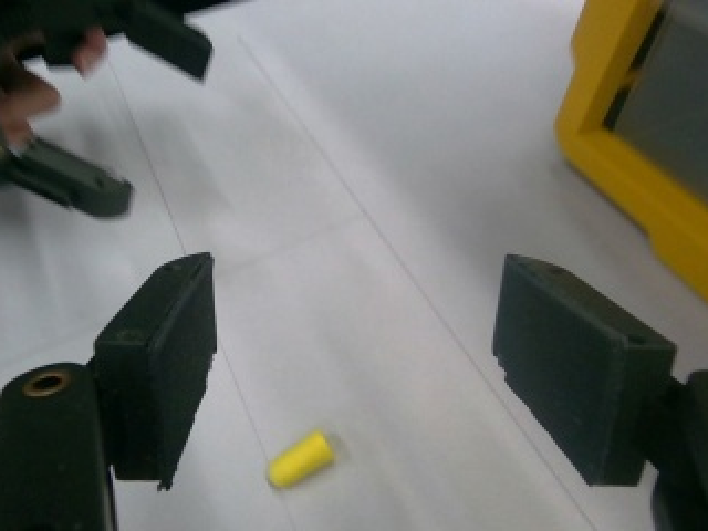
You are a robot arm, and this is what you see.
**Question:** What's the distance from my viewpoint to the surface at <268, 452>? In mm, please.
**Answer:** The camera is 185 mm from the surface at <268, 452>.

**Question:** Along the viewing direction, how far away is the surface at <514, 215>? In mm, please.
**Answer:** It's roughly 250 mm from the lens.

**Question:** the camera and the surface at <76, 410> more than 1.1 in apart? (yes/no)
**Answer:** yes

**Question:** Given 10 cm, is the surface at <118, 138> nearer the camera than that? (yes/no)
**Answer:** no

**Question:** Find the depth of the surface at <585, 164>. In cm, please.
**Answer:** 24.8 cm or so.

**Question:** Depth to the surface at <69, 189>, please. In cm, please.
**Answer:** 16.7 cm or so.

